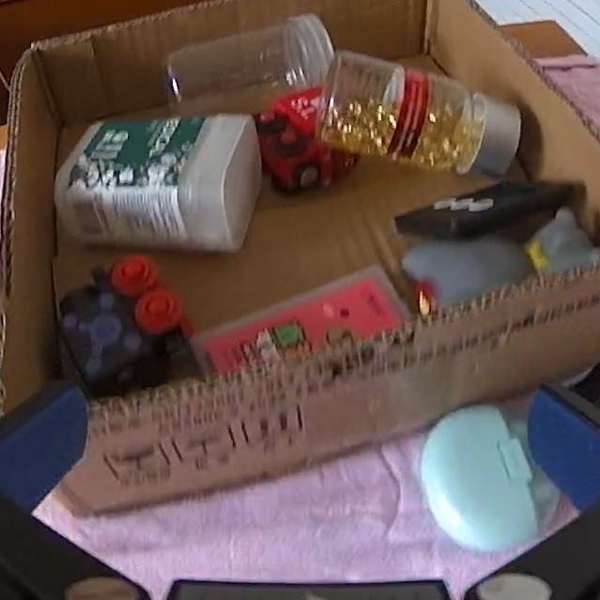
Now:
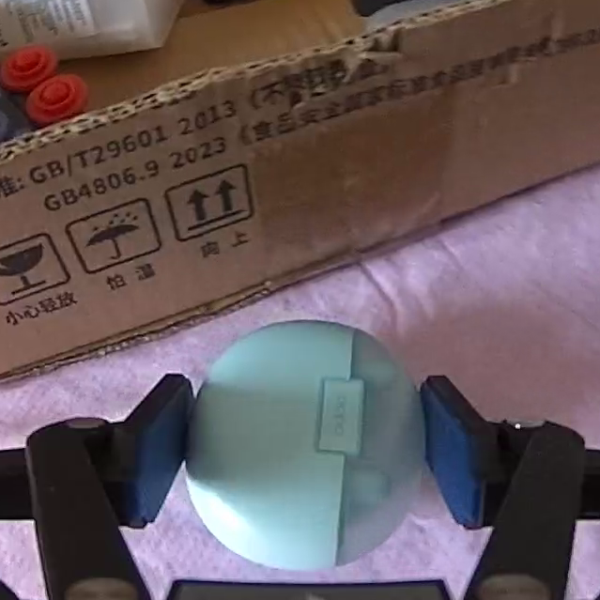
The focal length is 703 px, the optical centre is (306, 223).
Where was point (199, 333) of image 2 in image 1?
[257, 492]
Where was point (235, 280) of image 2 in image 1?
[285, 461]
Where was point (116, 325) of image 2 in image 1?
[197, 484]
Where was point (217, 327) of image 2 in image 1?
[270, 489]
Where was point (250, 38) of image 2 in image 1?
[311, 241]
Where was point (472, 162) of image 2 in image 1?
[467, 390]
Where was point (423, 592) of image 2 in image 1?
on the gripper
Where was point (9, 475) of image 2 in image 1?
on the gripper
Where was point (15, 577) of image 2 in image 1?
out of view
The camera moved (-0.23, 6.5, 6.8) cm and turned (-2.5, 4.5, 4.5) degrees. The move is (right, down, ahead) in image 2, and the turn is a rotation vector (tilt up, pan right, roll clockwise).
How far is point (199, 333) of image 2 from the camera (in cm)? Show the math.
In image 1: (257, 492)
Lens distortion: too large to triangulate
Depth by eye ~ 19.1 cm
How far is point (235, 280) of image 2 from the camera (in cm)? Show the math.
In image 1: (285, 461)
Lens distortion: too large to triangulate
Depth by eye ~ 19.0 cm
